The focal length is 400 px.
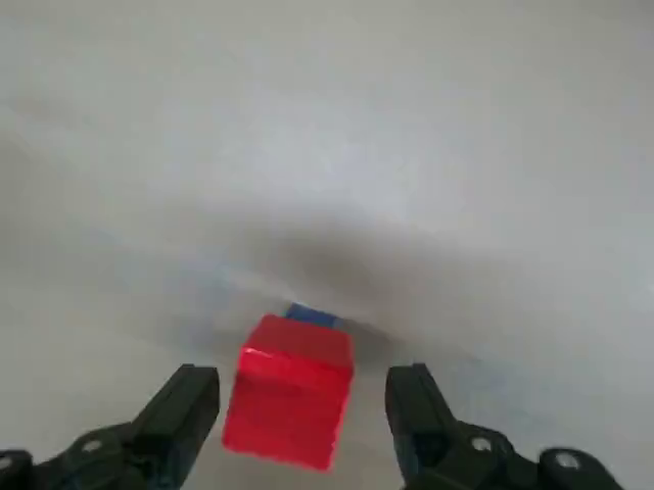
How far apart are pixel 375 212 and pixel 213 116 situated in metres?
0.123

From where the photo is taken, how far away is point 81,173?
263 millimetres

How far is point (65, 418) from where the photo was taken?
11.04 inches

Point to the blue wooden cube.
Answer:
(311, 316)

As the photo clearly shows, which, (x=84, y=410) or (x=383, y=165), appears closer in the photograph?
(x=383, y=165)

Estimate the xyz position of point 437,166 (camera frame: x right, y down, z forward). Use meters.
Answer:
(0.070, -0.054, 0.257)

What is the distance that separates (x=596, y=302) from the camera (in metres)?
0.263

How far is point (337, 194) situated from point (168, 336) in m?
0.152

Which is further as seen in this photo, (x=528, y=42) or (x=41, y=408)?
(x=41, y=408)

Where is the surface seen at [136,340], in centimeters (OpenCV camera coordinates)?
(-13.5, 6.4, 27.4)

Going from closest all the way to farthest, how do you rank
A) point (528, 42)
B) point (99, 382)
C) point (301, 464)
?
point (301, 464) → point (528, 42) → point (99, 382)

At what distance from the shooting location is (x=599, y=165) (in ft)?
0.833

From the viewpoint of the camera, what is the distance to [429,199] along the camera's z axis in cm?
25.9

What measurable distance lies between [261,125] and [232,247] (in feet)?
0.272

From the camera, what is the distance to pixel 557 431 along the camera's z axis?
0.893 feet

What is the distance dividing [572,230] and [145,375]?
0.307 meters

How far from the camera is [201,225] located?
26.4cm

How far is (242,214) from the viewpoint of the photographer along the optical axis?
26.3 centimetres
